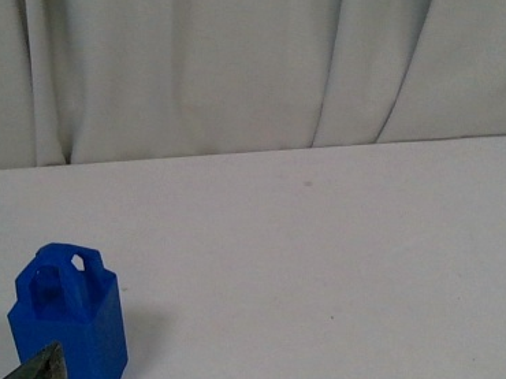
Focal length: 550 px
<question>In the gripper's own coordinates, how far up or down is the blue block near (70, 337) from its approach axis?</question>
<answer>119 millimetres down</answer>
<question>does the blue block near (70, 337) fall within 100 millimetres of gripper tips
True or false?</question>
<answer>false</answer>
